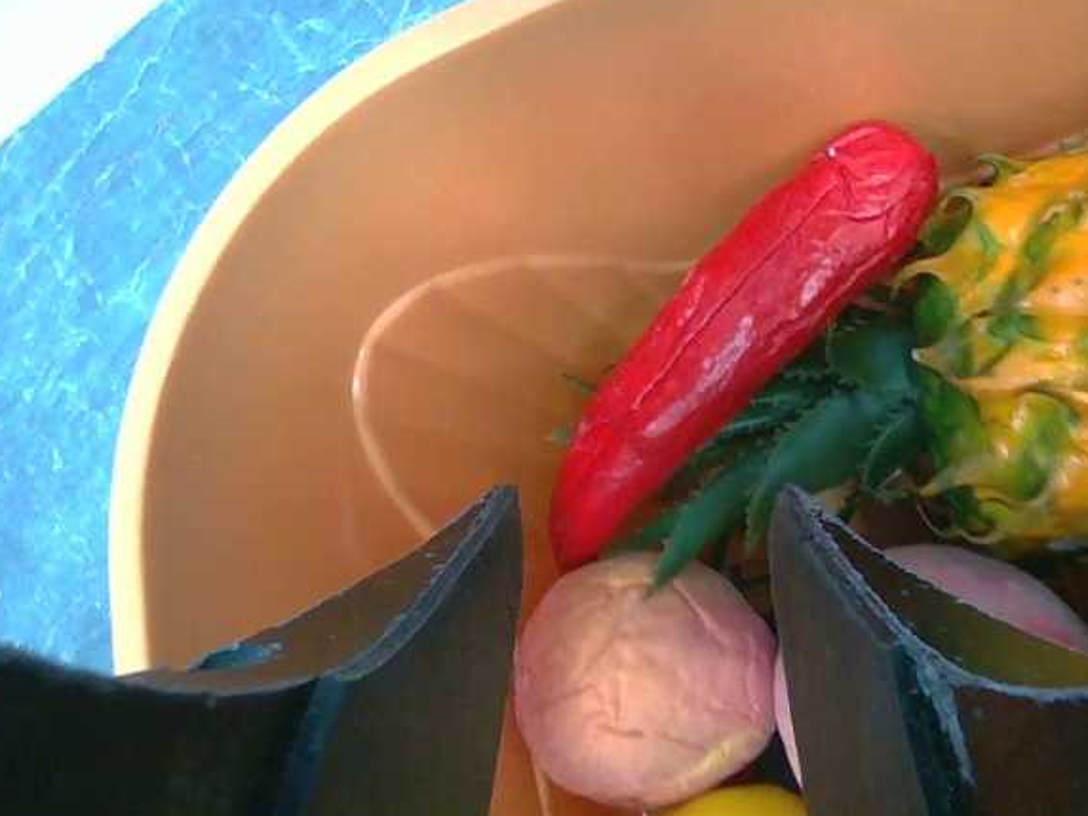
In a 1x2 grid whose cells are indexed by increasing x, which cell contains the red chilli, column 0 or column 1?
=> Column 1.
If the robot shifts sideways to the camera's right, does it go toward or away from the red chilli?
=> Toward.
